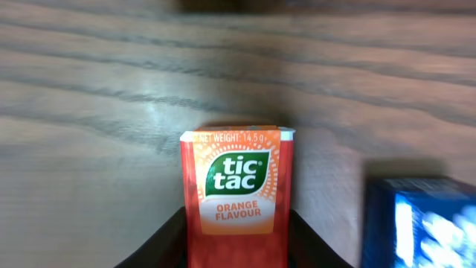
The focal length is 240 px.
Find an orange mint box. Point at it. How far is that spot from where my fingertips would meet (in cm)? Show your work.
Where the fingertips would meet: at (233, 223), depth ~ 9.6 cm
Orange mint box: at (236, 157), depth ~ 7.7 cm
Ahead = object depth - fingertip depth = 7.7 - 9.6 = -1.9 cm
Right of the fingertips ~ 0.1 cm
Down from the fingertips ~ -2.8 cm
Distance = sqrt(ahead**2 + right**2 + down**2) = sqrt((-1.9)**2 + 0.1**2 + (-2.8)**2) = 3.4 cm
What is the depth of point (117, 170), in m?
0.116
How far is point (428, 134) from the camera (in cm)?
11.6
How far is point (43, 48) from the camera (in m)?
0.108
